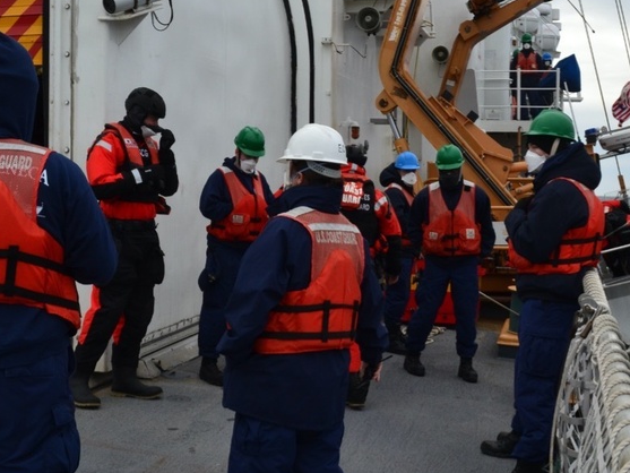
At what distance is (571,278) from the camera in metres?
4.39

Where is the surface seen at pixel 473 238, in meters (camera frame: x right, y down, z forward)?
(1.24, 0.01, 6.60)

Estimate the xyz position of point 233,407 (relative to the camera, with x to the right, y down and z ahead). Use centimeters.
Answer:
(-30, 64, 324)

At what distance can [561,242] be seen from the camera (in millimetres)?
4416

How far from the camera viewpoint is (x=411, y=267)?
7918 mm

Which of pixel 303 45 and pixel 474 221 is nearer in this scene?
pixel 474 221

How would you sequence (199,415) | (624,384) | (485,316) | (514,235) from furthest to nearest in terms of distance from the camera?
(485,316)
(199,415)
(514,235)
(624,384)

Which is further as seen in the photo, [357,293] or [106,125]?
[106,125]

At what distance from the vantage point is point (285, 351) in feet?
10.4

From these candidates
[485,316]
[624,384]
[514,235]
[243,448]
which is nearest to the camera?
[624,384]

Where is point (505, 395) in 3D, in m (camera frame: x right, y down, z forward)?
(1.43, 1.19, 6.39)

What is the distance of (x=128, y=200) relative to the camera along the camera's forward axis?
5.25 meters

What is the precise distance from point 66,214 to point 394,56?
8109mm

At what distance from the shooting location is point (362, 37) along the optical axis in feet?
35.9

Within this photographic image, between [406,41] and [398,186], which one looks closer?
[398,186]

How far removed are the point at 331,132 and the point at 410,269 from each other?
4618 mm

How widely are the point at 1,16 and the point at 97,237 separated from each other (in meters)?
3.74

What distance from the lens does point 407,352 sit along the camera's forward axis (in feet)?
22.4

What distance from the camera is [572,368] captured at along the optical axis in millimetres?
3703

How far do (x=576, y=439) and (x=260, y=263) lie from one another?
1.64 m

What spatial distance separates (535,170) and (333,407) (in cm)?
216

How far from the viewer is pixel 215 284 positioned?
591 centimetres

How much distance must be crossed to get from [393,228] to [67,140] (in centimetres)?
243
